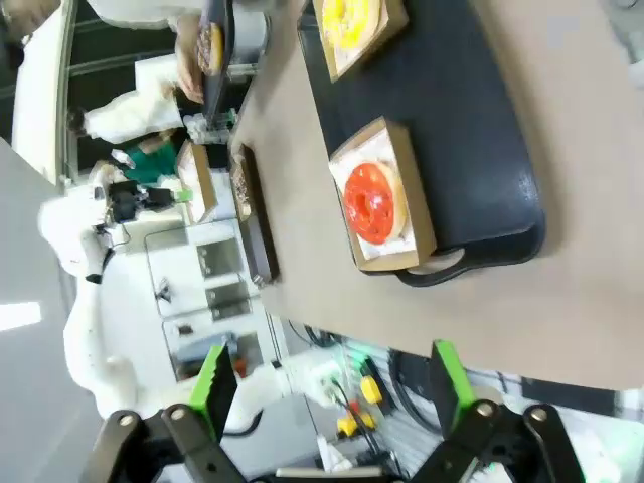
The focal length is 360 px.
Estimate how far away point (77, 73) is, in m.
3.569
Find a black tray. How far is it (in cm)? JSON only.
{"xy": [433, 81], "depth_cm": 30.0}
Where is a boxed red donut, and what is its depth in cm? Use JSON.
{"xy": [374, 168], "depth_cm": 36.4}
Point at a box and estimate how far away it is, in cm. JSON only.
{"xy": [394, 19], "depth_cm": 28.3}
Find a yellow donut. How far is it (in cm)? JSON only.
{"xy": [349, 20], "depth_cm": 33.2}
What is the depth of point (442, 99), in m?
0.297
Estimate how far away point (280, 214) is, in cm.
82.2
